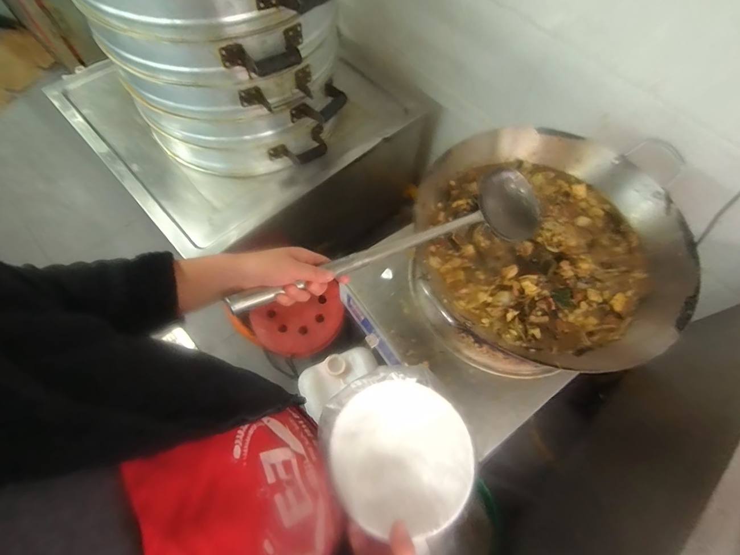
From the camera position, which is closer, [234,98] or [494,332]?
[494,332]

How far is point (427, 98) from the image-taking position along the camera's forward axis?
1.305m

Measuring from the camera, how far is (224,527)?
0.229 meters

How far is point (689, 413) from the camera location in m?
0.789

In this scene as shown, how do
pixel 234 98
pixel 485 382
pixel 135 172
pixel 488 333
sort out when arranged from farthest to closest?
pixel 135 172
pixel 234 98
pixel 485 382
pixel 488 333

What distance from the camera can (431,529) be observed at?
37.9 cm

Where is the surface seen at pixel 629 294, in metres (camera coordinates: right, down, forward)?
(0.471, 0.032, 0.651)

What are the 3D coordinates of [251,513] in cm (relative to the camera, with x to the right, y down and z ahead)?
(-8.3, 16.5, 25.0)

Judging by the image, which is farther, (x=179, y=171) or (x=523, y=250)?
(x=179, y=171)

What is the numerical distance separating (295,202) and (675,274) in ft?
3.009

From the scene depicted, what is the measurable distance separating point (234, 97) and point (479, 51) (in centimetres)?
77.1

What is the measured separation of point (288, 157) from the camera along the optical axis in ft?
3.577

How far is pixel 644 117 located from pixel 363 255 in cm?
87.2

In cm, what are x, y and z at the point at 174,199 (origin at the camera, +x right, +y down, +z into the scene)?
(-62.8, -25.0, 115.2)

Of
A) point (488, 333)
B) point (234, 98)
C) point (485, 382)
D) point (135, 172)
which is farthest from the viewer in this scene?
point (135, 172)

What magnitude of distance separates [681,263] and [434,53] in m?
1.008

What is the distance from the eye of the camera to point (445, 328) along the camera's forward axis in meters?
0.766

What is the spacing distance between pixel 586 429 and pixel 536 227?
799 millimetres

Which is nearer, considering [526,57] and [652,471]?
[652,471]

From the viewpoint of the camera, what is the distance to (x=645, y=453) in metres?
0.830

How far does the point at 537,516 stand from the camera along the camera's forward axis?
0.941 meters

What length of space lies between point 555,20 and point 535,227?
0.664 m

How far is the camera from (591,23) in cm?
89.5
